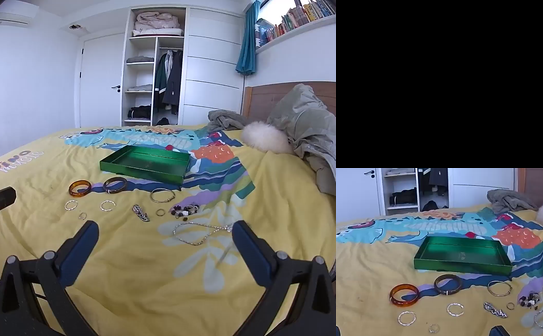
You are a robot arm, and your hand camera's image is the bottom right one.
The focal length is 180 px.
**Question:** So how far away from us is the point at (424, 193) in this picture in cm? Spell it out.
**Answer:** one hundred ninety-eight centimetres

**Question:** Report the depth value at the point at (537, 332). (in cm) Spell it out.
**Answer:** twenty-nine centimetres

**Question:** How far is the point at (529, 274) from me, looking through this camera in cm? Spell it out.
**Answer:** forty-nine centimetres

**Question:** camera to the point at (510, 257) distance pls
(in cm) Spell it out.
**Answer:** sixty centimetres

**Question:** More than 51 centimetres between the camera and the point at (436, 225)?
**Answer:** yes

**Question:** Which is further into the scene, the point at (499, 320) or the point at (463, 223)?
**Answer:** the point at (463, 223)

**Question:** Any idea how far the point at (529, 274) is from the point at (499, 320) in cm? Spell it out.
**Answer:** twenty-three centimetres

